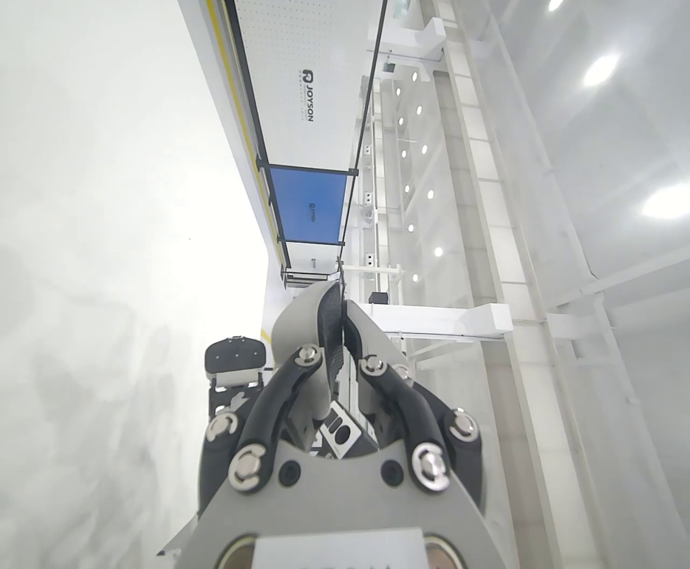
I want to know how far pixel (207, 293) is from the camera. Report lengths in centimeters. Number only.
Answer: 40.4
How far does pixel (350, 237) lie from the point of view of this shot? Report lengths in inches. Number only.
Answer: 203.7
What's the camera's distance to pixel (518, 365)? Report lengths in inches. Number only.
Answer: 92.3
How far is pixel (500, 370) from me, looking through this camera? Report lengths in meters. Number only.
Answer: 2.823
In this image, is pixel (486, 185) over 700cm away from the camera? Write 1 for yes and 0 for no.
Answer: 0
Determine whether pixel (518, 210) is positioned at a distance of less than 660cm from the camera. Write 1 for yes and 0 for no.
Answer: 1
